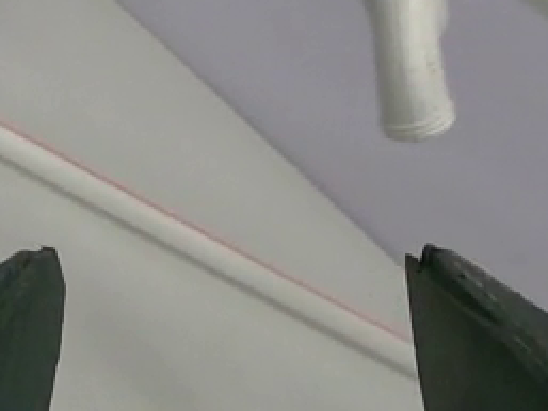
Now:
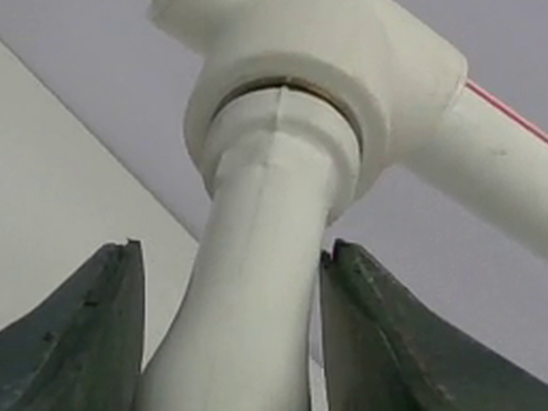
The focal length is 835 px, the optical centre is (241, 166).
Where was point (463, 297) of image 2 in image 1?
[511, 187]
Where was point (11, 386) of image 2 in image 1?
on the gripper
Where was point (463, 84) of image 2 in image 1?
out of view
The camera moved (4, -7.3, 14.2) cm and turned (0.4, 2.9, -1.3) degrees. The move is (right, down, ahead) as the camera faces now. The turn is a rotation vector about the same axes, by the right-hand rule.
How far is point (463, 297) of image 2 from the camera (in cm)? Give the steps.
Match in image 1: (511, 187)
Lens distortion: small
Corrected for the turn = (511, 187) rotated by (-0.4, -2.9, 1.3) degrees = (464, 198)
Parallax in y = 198 − 297 = -99 px
Pixels from centre = 198 − 166 = 32 px
Depth = (focal length × move down − pixels from centre × move ahead) / parallax = (835 × (-7.3) − 32 × 14.2) / (-99) = (-6095.5 − 454.4) / (-99) = -6549.9 / (-99) = 66.2 cm
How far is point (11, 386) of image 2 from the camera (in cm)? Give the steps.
Match in image 1: it moves with the camera, so can't triangulate
Estimated depth ≈ 8.4 cm
